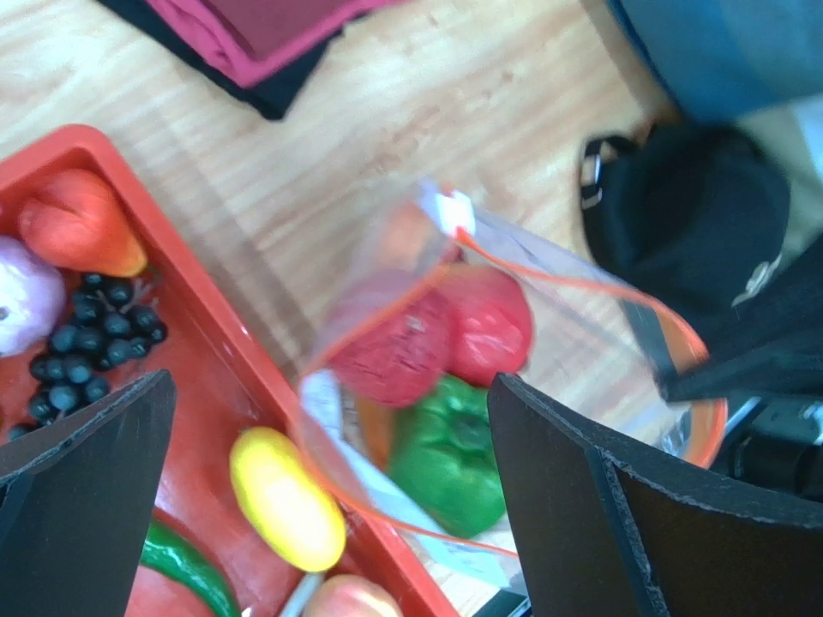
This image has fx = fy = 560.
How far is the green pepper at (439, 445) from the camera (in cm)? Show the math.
Actual span: about 6.9 cm
Edge pixels: (431, 392), (453, 534)
Span in the image = sqrt((453 - 431)^2 + (534 - 392)^2) = 144 px
Distance = focal length * actual span / span in the image = 560 * 6.9 / 144 = 26.8 cm
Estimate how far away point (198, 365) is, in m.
0.410
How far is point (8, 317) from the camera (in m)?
0.329
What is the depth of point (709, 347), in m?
0.203
